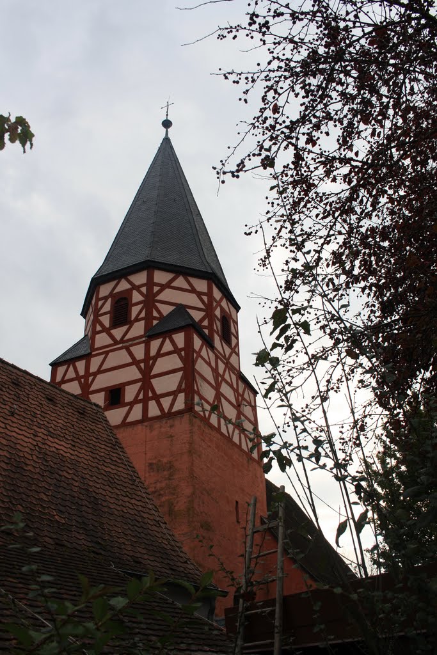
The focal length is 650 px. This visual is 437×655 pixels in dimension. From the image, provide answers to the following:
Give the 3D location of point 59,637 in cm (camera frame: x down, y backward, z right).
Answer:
(105, -220, -54)

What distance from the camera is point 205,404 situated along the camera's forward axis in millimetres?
16047

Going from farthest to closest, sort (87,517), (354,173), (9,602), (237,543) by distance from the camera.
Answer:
(237,543) → (87,517) → (354,173) → (9,602)

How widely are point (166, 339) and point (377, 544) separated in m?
14.7

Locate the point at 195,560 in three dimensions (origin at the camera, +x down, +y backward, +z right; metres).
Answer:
(4.86, -13.54, -0.48)

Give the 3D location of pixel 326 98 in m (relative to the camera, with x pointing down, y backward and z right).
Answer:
(-1.69, -4.78, 0.80)

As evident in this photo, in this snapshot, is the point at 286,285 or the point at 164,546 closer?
the point at 286,285

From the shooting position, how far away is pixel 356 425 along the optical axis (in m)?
3.15

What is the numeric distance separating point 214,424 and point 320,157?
12365 millimetres

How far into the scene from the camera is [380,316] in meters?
5.73

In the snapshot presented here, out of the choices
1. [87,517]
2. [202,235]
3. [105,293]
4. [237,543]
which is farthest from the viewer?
[202,235]

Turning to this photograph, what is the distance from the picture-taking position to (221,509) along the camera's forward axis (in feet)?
50.8

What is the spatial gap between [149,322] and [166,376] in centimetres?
198

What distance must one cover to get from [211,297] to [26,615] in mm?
14624

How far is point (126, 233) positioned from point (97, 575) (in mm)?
16457

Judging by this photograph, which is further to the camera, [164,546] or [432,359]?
[164,546]

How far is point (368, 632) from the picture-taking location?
263cm

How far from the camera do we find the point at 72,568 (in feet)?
22.6

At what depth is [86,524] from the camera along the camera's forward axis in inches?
317

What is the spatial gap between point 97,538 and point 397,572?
585cm

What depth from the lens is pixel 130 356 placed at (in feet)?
57.6

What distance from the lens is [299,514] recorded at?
24016 millimetres
